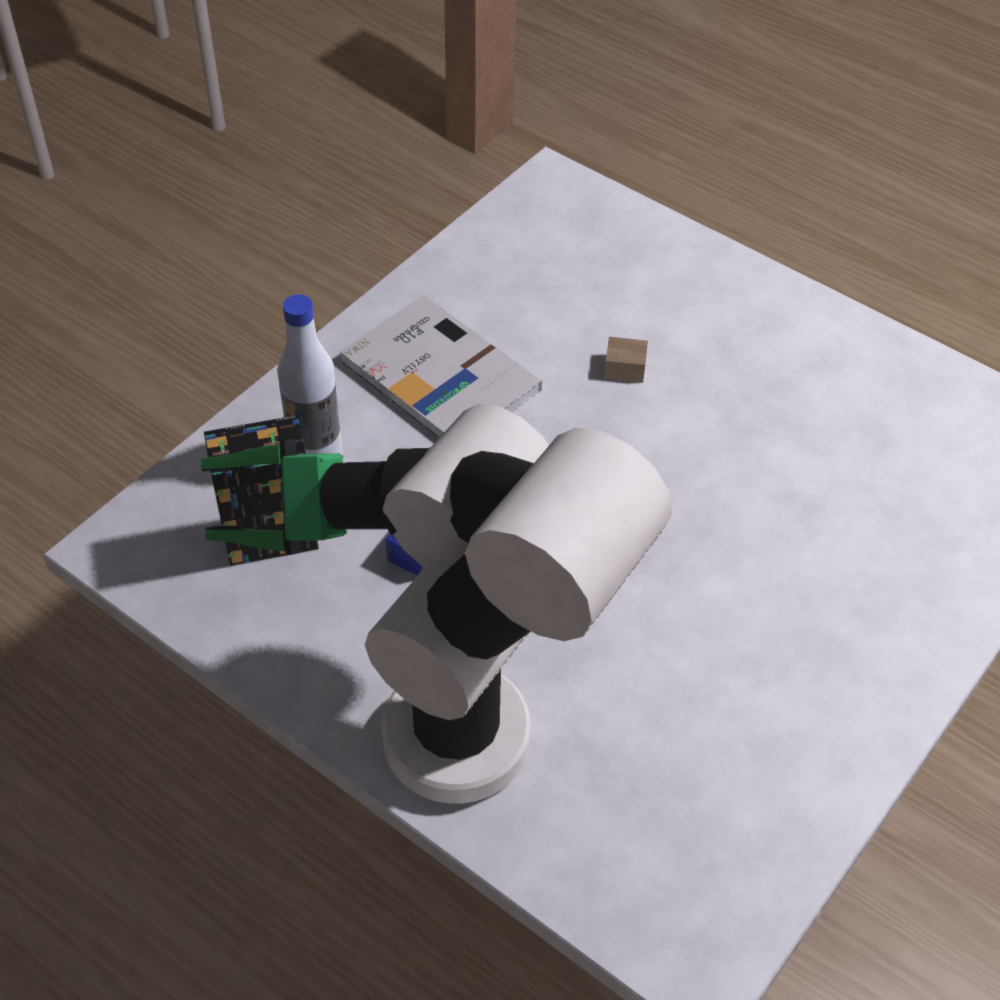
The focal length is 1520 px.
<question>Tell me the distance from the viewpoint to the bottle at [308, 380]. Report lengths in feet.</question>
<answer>5.2</answer>
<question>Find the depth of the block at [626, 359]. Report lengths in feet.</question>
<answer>5.8</answer>
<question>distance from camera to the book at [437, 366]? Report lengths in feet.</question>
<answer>5.9</answer>
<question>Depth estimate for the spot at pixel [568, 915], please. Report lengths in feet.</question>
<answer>4.5</answer>
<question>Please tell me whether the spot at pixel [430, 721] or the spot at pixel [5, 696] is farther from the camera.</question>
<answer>spot at pixel [5, 696]</answer>
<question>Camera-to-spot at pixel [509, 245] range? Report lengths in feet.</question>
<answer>6.4</answer>
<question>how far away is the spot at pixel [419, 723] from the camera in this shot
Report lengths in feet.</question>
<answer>4.7</answer>
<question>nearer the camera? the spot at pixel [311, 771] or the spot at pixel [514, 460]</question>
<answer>spot at pixel [514, 460]</answer>
